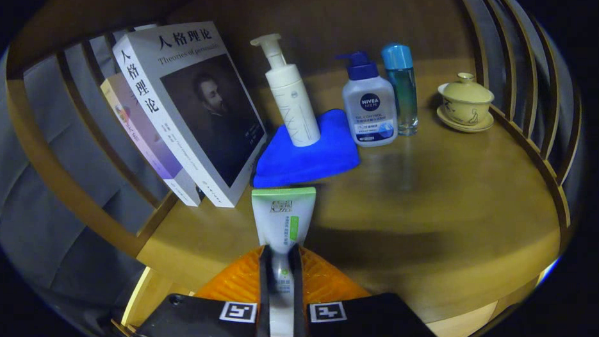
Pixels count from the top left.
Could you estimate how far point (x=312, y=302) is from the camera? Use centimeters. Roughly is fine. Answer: 7 centimetres or so.
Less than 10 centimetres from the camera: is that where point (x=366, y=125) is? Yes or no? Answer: No
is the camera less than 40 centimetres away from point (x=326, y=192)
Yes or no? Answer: Yes
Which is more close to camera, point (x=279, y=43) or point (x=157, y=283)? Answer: Point (x=157, y=283).
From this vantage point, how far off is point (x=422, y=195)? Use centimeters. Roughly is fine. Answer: 18 centimetres from the camera.
